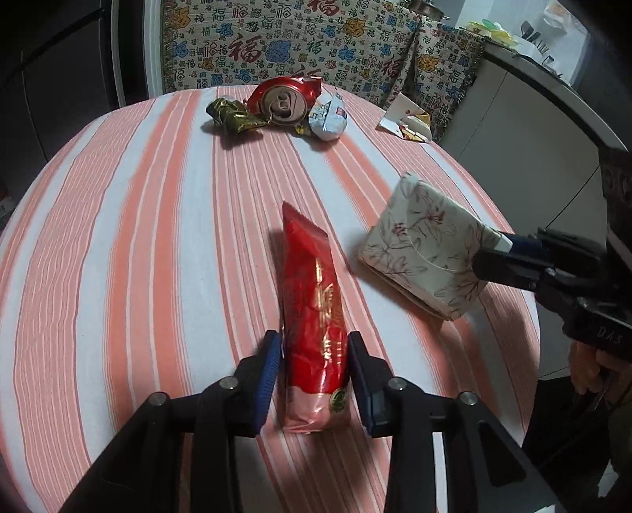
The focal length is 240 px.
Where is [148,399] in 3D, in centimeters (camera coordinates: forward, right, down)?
(6.1, -5.6, 4.4)

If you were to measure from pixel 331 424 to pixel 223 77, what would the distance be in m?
0.989

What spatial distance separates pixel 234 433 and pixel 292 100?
27.8 cm

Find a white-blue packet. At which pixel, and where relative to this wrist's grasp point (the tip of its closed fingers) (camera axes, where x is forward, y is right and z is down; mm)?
(327, 118), offset (89, 17, -199)

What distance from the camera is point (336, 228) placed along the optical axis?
0.582 ft

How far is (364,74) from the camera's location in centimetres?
72.8

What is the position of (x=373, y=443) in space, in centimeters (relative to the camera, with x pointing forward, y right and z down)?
(10.6, 3.4, 9.4)

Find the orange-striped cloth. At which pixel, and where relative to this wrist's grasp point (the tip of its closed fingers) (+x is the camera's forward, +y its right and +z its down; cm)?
[118,236], offset (0.7, -14.5, -6.2)

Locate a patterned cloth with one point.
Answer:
(300, 43)

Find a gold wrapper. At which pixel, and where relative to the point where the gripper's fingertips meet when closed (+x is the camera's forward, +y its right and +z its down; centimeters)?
(233, 117), offset (6.7, -7.8, -19.1)

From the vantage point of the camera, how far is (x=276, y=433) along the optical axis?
102 millimetres

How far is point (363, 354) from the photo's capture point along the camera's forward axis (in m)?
0.098

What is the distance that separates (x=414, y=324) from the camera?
149mm

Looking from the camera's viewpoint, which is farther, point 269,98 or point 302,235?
point 269,98

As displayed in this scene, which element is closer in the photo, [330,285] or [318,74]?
[330,285]

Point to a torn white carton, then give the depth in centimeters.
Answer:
(407, 120), 28.5 centimeters

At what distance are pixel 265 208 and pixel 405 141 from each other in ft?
0.787

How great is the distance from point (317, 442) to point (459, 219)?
14.4cm

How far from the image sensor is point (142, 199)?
0.518 ft

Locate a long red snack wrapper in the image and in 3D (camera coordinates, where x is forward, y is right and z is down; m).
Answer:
(313, 311), at (0.110, 0.001, 0.018)

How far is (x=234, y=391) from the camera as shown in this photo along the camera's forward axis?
73 mm

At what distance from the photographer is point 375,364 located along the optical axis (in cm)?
9.1

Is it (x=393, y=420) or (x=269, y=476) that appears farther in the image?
(x=269, y=476)
